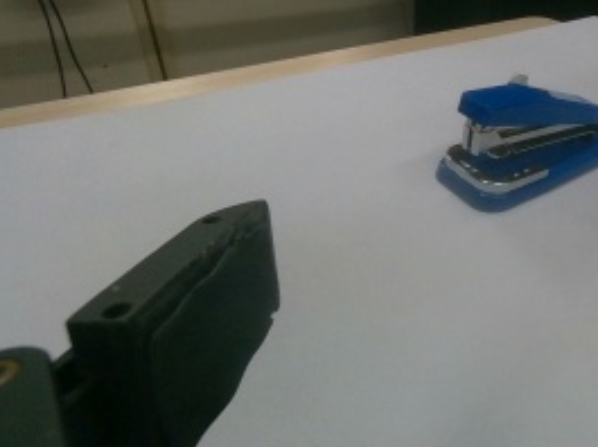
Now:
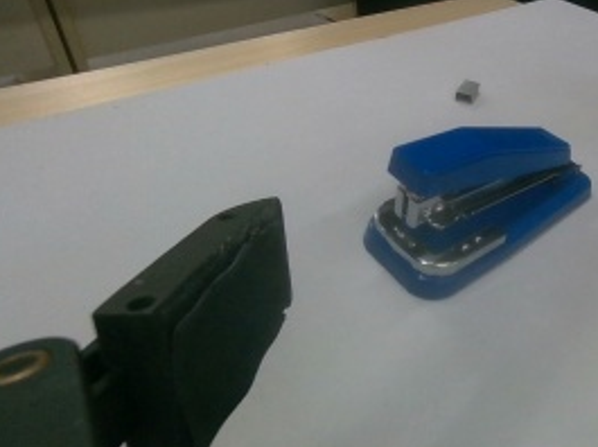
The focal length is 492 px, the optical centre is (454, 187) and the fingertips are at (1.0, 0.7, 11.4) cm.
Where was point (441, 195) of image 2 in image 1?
[498, 131]
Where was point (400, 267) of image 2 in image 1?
[465, 189]
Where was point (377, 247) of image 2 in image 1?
[447, 178]
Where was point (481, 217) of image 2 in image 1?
[529, 155]
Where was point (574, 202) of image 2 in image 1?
out of view
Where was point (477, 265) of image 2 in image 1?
[526, 190]
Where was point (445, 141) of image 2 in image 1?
[501, 90]
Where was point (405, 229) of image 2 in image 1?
[469, 159]
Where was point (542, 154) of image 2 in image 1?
[579, 109]
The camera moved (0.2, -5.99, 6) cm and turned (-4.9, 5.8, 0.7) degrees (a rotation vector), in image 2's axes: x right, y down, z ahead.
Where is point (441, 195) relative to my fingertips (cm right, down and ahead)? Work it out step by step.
Match in image 1: (498, 131)
Lens distortion: small
Without the rotation = (498, 131) rotated by (4.9, -5.8, -0.7) degrees = (447, 88)
Shift in y = 88 - 195 = -107 px
Pixels from centre = 88 - 187 = -99 px
Depth = (focal length * move down - pixels from centre * move ahead) / shift = (492 * (-5.99) - (-99) * 6) / (-107) = (-2947.08 - (-594)) / (-107) = -2353.08 / (-107) = 22.0 cm
Right of the camera = (x - centre x) * depth / focal length = (441 - 454) * 22.0 / 492 = -0.6 cm
Down from the camera = (y - centre y) * depth / focal length = (195 - 187) * 22.0 / 492 = 0.4 cm
From the fingertips = (right, down, depth) - fingertips = (-0.6, 0.4, 22.0) - (1.0, 0.7, 11.4) = (-1.6, -0.3, 10.6) cm
Between the fingers? no
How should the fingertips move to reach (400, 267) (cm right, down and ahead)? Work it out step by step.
Match in image 1: (465, 189)
Lens distortion: small
Without the rotation = (465, 189) rotated by (4.9, -5.8, -0.7) degrees = (415, 147)
Shift in y = 147 - 267 = -120 px
Pixels from centre = 147 - 187 = -40 px
Depth = (focal length * move down - pixels from centre * move ahead) / shift = (492 * (-5.99) - (-40) * 6) / (-120) = (-2947.08 - (-240)) / (-120) = -2707.08 / (-120) = 22.6 cm
Right of the camera = (x - centre x) * depth / focal length = (400 - 454) * 22.6 / 492 = -2.5 cm
Down from the camera = (y - centre y) * depth / focal length = (267 - 187) * 22.6 / 492 = 3.7 cm
From the fingertips = (right, down, depth) - fingertips = (-2.5, 3.7, 22.6) - (1.0, 0.7, 11.4) = (-3.5, 3.0, 11.2) cm
Between the fingers? no
